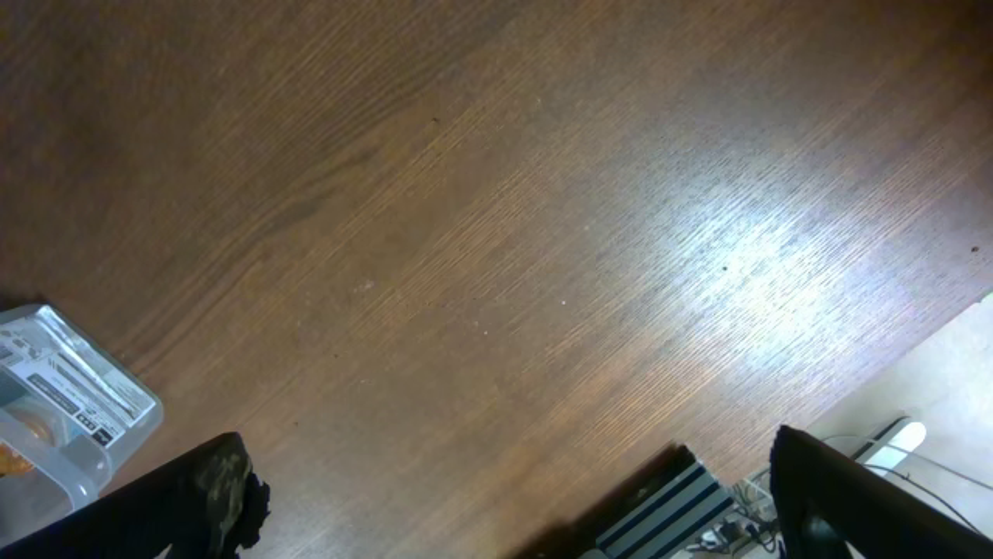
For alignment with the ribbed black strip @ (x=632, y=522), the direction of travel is right.
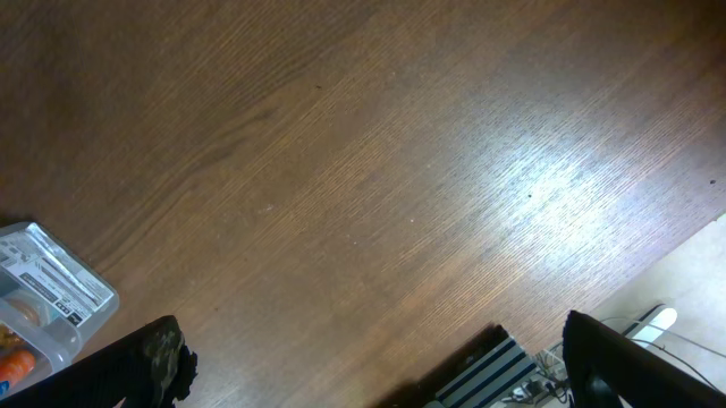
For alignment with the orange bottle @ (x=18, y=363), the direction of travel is left.
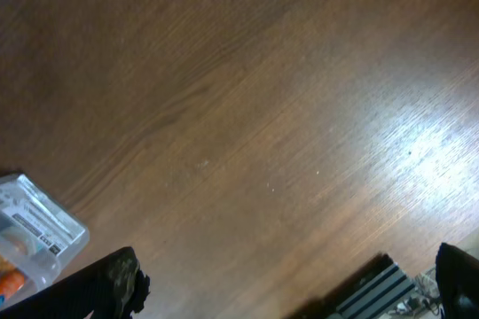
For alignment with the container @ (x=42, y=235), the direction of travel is left.
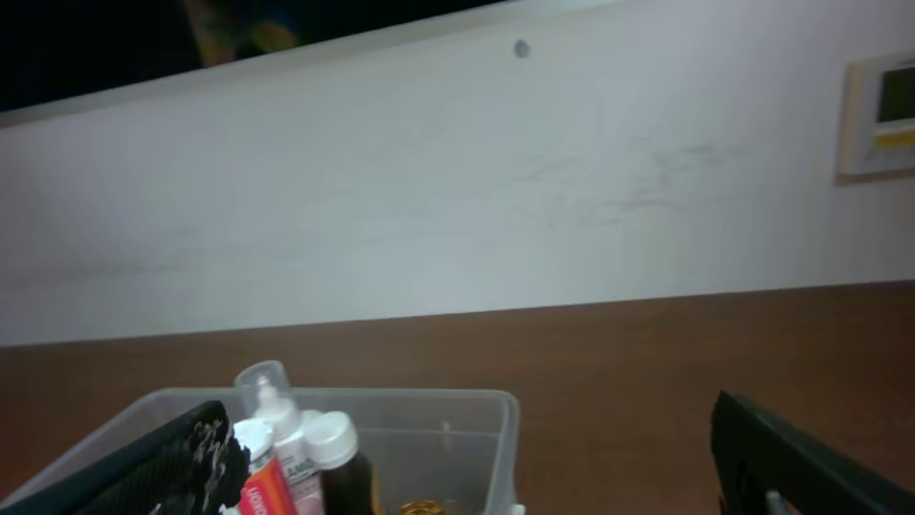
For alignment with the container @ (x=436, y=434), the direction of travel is left.
